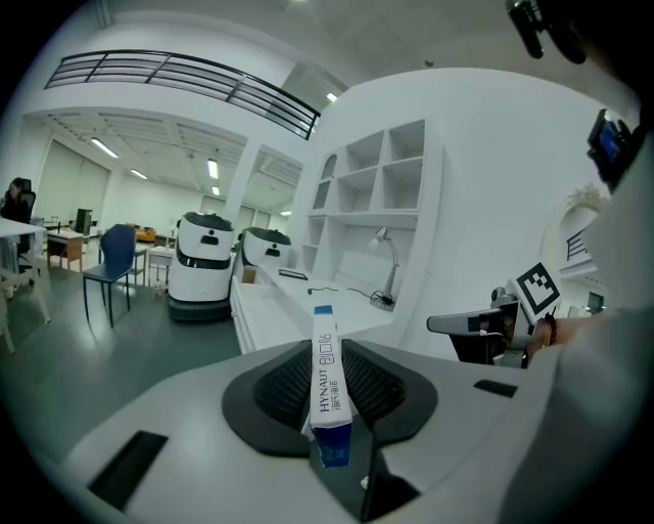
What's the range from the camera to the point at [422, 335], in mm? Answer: 731
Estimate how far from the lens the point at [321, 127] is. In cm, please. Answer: 208
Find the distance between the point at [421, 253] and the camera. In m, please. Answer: 0.69
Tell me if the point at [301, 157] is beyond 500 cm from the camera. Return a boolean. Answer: false
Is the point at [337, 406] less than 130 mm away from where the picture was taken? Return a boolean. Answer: true
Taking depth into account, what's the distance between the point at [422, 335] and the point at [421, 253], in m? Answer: 0.45
